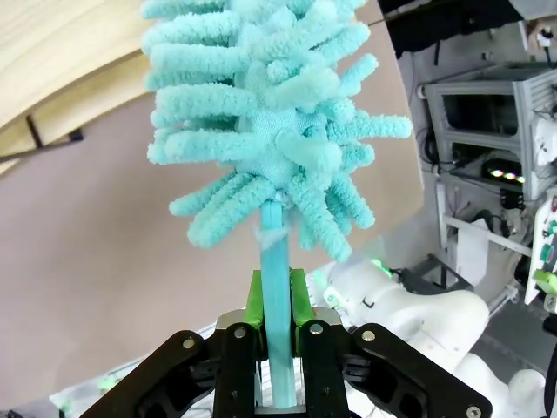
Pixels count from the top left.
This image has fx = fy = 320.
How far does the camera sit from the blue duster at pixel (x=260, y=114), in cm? 9.7 centimeters
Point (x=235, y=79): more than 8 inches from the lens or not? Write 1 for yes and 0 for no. 0
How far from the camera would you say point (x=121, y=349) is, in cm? 51.7 centimeters
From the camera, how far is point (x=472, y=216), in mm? 2120 millimeters
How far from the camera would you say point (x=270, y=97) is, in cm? 9.4 centimeters
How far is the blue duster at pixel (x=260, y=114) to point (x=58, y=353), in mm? 644 millimeters
